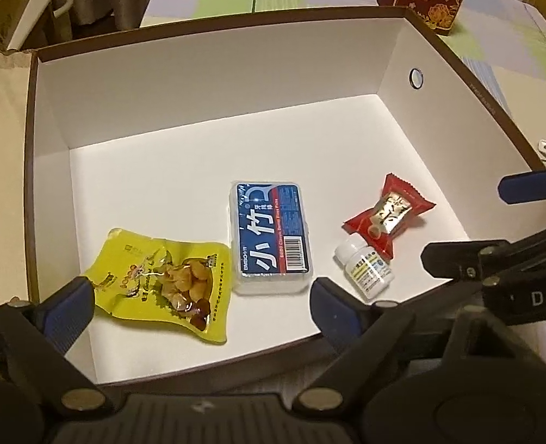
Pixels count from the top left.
Out of the yellow bag seen at x=165, y=288 and the box seen at x=211, y=62, closest to the camera is the yellow bag.
Of the surface at x=416, y=341 and the blue case seen at x=271, y=236, the lower depth value goes to the surface at x=416, y=341.
In the real scene, the box seen at x=211, y=62 and the surface at x=366, y=300 are separated by 23.0 cm, point to point.
From the lens, the surface at x=448, y=405 is about 5.9 cm away.
Ranking the surface at x=424, y=165 and the surface at x=366, y=300 by depth, the farther comes out as the surface at x=424, y=165.
The z-distance from the camera to the surface at x=375, y=14 is 33.4 cm.
The distance from the camera to the surface at x=443, y=152 is 36.3 cm.
